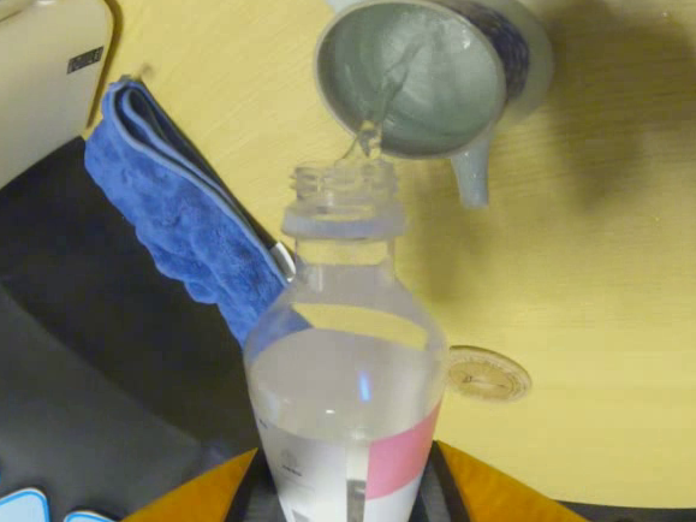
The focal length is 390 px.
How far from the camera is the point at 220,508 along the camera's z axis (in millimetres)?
88

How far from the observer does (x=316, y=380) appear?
0.295 feet

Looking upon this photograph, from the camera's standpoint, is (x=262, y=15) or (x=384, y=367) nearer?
(x=384, y=367)

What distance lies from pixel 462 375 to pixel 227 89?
0.364 meters

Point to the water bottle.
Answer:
(345, 379)

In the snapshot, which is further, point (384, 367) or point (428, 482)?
point (428, 482)

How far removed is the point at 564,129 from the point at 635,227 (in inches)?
3.13

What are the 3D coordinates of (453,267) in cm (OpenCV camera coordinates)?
(7.7, 0.5, 27.4)

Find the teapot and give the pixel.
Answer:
[426, 73]

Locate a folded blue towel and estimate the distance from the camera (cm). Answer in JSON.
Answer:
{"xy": [179, 199], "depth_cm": 32.1}

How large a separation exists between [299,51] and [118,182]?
0.253m

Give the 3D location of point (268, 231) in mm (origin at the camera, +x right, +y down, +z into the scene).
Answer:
(-74, -32, 353)

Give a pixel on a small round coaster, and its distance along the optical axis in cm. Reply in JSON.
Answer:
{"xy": [489, 374], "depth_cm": 34.1}

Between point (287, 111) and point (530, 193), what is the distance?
0.557 ft

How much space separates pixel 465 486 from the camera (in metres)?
0.098

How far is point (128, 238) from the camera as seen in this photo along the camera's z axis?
0.415 m

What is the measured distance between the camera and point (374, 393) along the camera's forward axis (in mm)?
90

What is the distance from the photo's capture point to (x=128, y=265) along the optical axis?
0.410m

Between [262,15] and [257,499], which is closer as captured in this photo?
[257,499]

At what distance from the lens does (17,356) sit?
29.2cm

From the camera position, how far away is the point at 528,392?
0.335m

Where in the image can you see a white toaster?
(4,96)
